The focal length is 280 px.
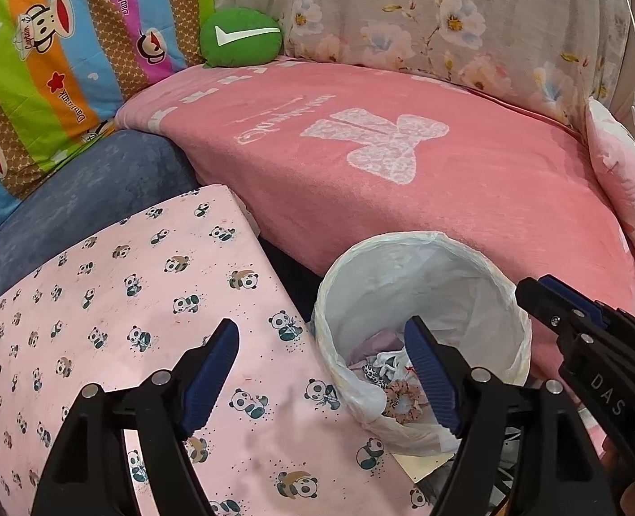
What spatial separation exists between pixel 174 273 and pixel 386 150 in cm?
36.2

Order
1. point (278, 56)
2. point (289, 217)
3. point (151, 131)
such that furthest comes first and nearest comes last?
1. point (278, 56)
2. point (151, 131)
3. point (289, 217)

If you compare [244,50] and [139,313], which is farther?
[244,50]

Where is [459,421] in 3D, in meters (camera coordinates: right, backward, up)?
(0.041, -0.062, -0.048)

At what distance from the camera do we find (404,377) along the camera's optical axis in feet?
1.265

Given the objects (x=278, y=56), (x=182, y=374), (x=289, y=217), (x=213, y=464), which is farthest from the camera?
(x=278, y=56)

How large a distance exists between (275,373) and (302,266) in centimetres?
35.9

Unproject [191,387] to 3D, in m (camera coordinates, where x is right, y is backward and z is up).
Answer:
(-0.041, -0.076, -0.042)

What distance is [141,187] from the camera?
587 millimetres

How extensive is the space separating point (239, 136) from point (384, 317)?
0.412m

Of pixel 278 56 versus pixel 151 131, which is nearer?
pixel 151 131

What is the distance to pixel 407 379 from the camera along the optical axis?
0.385m

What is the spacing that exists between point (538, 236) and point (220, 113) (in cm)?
65.8

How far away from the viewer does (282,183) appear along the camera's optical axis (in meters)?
0.434

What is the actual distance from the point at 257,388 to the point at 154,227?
0.296m

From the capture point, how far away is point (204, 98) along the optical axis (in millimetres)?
627

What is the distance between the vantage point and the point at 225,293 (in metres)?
0.302

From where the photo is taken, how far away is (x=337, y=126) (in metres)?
0.467

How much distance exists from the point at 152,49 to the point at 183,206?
793mm

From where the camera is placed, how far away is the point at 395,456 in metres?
0.208

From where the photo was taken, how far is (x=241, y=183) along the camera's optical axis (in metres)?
0.509

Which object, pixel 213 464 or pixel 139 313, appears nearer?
pixel 213 464

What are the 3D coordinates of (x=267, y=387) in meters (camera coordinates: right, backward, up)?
(-0.046, -0.235, -0.121)
